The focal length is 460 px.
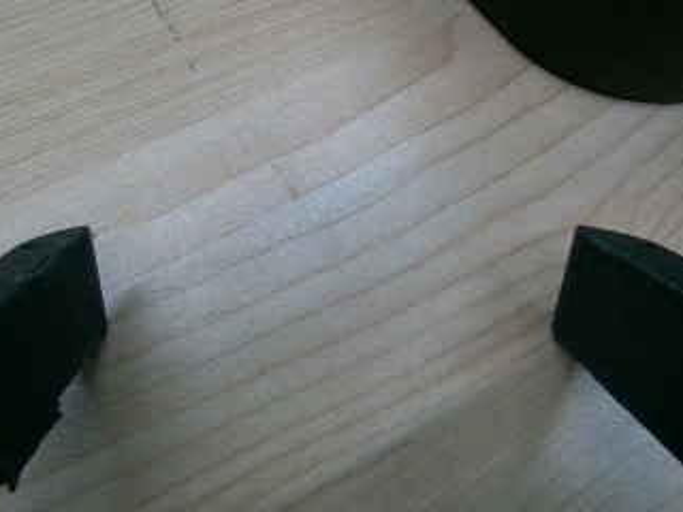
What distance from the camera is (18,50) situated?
0.12 meters

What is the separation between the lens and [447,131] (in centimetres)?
11.8

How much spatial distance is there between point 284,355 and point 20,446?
48 mm

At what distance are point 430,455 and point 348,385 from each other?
0.066ft

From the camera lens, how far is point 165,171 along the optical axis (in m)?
0.11

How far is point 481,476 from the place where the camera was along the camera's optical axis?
0.298 feet

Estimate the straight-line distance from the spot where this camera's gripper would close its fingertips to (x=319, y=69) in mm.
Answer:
52

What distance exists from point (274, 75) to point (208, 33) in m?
0.02

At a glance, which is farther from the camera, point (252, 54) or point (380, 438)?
point (252, 54)

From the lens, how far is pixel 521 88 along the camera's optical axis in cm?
12.5

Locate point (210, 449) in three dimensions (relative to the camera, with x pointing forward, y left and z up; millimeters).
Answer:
(87, 25, -37)

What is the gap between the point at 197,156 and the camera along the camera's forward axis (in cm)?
10.9

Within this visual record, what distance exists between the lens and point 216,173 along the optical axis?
0.353 feet

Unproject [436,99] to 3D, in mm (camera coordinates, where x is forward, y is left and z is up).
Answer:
(122, -24, 40)

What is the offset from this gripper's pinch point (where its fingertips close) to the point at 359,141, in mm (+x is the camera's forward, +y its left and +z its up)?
(3, -5, 30)

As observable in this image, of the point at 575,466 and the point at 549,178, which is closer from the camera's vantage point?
the point at 575,466

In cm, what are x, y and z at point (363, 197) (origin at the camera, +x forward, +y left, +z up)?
(10.9, -0.5, 1.4)

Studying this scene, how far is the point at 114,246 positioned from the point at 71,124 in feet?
0.12

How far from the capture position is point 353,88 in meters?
0.12

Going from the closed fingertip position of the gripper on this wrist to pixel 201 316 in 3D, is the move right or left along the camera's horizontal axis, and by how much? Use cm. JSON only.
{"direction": "left", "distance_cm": 2.8}

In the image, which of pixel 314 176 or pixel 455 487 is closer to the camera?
pixel 455 487

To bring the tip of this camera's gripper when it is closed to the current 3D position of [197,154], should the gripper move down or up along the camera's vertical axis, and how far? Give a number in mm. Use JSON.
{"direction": "up", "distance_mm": 27}

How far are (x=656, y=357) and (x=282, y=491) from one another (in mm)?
65

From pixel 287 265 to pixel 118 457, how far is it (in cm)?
5.0

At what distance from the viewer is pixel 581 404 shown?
9.8 cm
